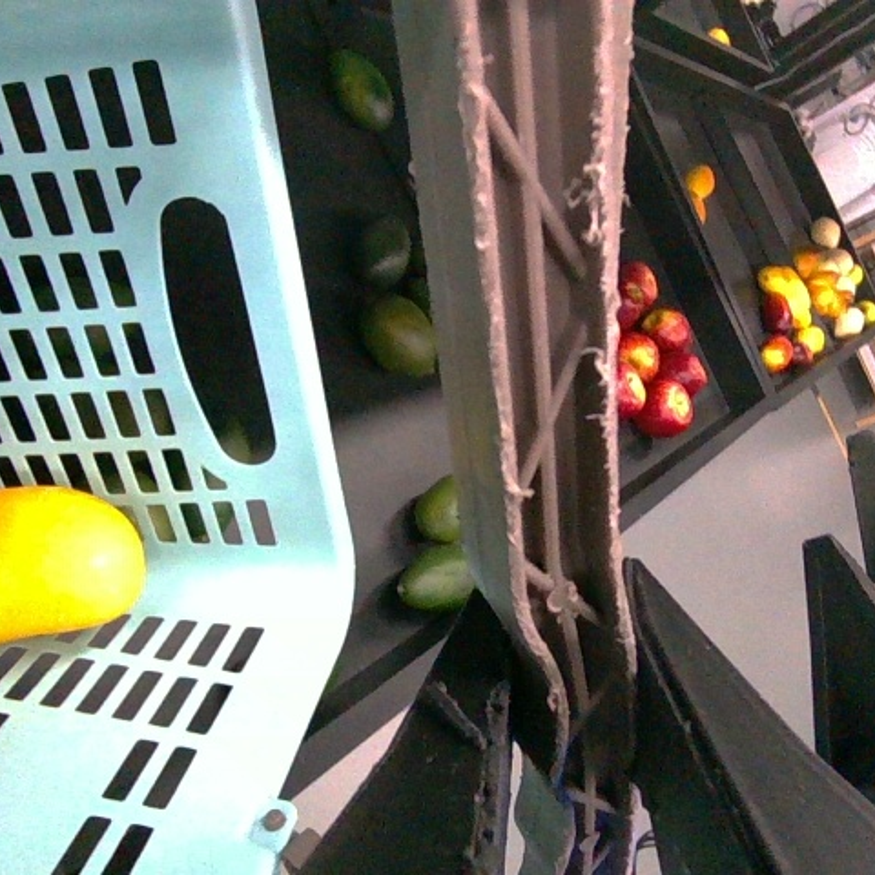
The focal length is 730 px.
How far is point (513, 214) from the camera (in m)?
0.064
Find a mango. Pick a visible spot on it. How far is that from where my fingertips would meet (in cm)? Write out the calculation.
Where the fingertips would meet: pixel (546, 601), depth ≈ 10.2 cm
Mango: pixel (11, 567), depth ≈ 24.5 cm
Ahead = object depth − fingertip depth = 24.5 − 10.2 = 14.3 cm
Right of the fingertips ≈ -16.9 cm
Down from the fingertips ≈ 1.9 cm
Total distance = √(ahead² + right² + down²) = √(14.3² + (-16.9)² + 1.9²) = 22.2 cm
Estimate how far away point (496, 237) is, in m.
0.063
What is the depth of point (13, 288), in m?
0.253
